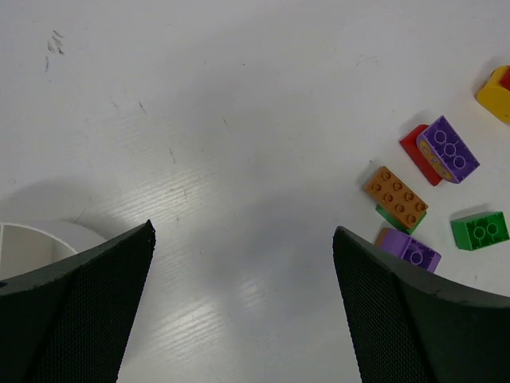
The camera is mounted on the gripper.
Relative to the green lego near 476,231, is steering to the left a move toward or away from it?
away from
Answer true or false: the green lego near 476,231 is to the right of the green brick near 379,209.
true
